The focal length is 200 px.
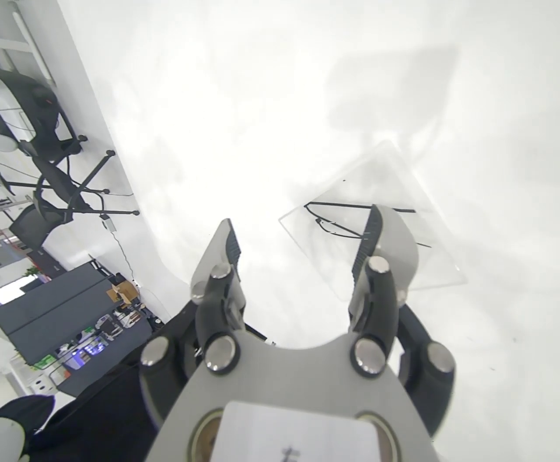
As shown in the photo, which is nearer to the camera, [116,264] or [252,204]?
[252,204]

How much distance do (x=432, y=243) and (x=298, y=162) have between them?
12.6cm

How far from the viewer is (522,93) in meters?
0.097

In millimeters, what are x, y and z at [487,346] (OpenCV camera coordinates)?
(164, 112, 168)

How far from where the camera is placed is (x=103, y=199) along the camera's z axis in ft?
8.020

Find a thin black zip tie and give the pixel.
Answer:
[341, 205]

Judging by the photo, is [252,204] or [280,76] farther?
[252,204]

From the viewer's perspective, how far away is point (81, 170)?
222.9cm

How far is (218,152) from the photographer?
0.212m

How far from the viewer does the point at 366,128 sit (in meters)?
0.136

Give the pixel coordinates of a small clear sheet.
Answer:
(393,174)

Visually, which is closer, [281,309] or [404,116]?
[404,116]

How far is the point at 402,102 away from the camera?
12.0cm

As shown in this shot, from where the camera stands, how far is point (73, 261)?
468.2 cm

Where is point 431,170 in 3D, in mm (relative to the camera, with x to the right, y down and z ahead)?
(89, -30, 129)

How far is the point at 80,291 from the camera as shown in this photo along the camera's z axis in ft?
13.007

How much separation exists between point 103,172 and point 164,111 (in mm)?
2629

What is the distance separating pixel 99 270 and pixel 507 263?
6504mm

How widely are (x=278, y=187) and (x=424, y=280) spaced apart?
15.5 cm
